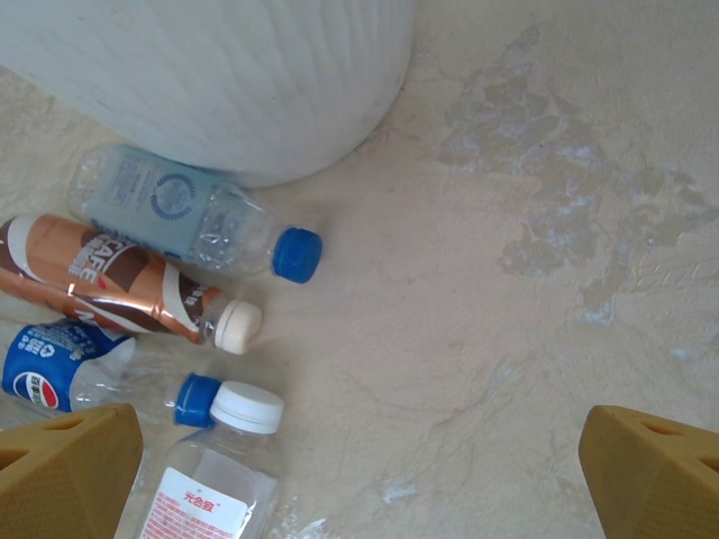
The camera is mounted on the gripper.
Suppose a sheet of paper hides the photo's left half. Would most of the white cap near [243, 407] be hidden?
yes
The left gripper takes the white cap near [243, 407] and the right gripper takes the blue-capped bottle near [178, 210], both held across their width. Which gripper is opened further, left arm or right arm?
right arm
